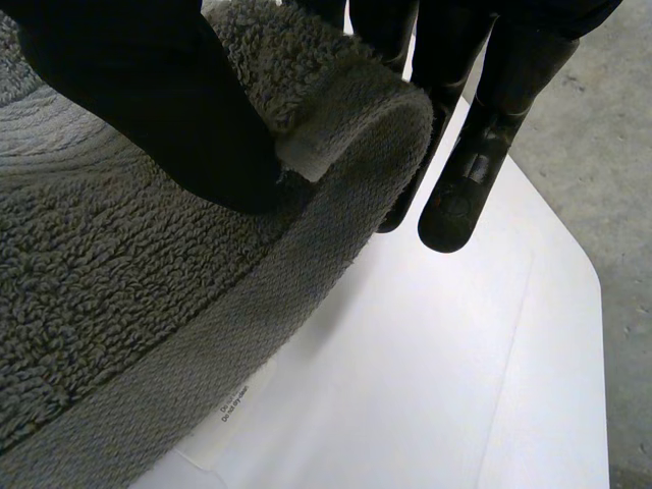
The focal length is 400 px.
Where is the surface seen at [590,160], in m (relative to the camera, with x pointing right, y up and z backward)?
(0.342, 0.103, -0.508)

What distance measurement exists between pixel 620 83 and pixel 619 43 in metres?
0.043

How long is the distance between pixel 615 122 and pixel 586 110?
36 mm

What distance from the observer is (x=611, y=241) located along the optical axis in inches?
21.02

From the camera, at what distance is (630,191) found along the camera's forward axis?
1.641 feet

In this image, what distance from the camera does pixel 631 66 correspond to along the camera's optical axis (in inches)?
17.72

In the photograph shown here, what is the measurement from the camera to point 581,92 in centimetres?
48.3

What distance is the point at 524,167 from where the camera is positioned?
55.1cm

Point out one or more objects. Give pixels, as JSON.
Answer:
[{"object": "towel", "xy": [121, 326]}]

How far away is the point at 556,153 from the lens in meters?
0.524

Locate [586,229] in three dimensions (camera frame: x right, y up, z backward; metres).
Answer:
(0.361, 0.016, -0.544)

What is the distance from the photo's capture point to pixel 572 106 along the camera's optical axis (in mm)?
494

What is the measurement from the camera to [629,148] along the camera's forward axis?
1.582 feet
